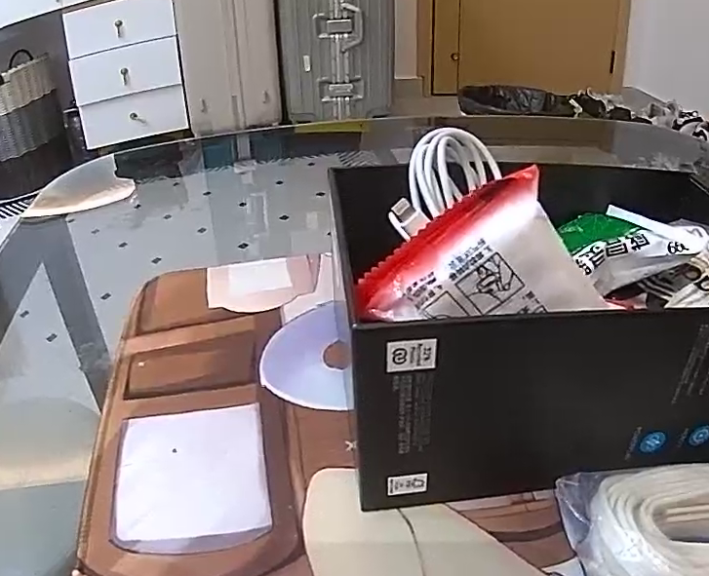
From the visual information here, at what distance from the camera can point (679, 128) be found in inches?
72.33

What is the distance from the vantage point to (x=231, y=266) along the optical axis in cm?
33.0

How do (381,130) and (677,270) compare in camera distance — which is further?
(381,130)

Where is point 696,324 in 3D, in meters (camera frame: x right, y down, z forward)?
(0.098, 0.006, 0.152)

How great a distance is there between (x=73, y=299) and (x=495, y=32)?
7.679ft

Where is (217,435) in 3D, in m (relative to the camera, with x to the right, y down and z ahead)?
(-0.053, 0.055, 0.220)

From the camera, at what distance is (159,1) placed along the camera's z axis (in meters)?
1.607

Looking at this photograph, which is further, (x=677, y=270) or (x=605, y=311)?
(x=677, y=270)

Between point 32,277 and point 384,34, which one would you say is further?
point 384,34

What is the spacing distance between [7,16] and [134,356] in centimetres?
180.9

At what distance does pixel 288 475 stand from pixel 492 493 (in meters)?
0.071

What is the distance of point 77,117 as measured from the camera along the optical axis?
5.974 feet

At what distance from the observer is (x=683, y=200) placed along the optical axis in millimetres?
257

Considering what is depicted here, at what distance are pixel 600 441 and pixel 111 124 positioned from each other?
1.906 metres

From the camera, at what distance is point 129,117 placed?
177.3cm

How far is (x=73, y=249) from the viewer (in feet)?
1.265

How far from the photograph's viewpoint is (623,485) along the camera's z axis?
16.7 centimetres

